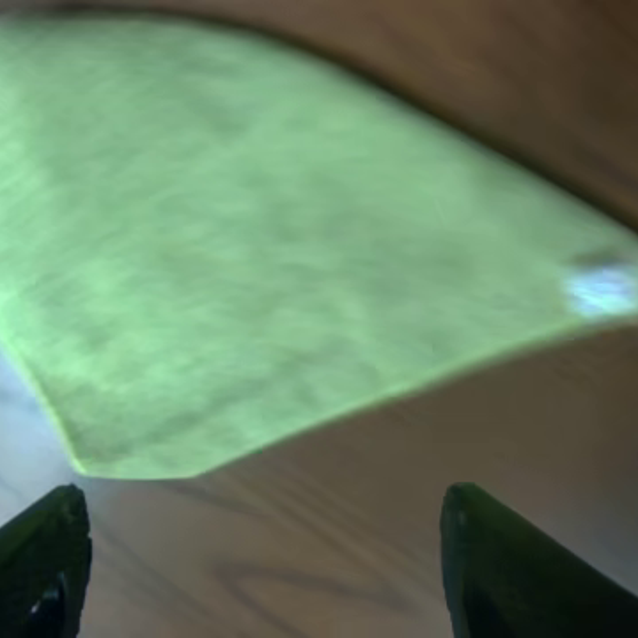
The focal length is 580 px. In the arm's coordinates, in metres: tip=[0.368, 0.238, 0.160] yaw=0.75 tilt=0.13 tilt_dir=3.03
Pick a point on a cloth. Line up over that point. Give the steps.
Cloth: at (236, 247)
Where the gripper would land: (291, 269)
Error right in the image ≈ -0.025 m
Error up in the image ≈ 0.010 m
Image right, in the arm's axes = (cos(yaw), sin(yaw)) = (cos(0.75), sin(0.75)) = (0.732, 0.682)
Image up, in the arm's axes = (-sin(yaw), cos(yaw)) = (-0.682, 0.732)
Move = error right × image right + error up × image up = -0.025 × (0.732, 0.682) + 0.010 × (-0.682, 0.732) = (-0.025, -0.010) m
Goal = tip + move = (0.368, 0.238) + (-0.025, -0.010) = (0.343, 0.228) m
Length of the move = √((-0.025)² + (-0.010)²) = 0.027 m
Lined up before the move (within 0.02 m)? 0.027 ≥ 0.02, so no
